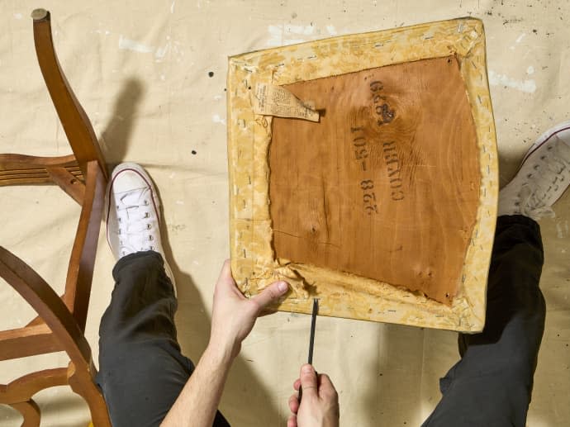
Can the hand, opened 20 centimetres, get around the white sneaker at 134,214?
yes
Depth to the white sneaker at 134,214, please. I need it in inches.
Around 53.3 inches.
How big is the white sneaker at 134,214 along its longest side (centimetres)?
Looks like 27.0 centimetres.
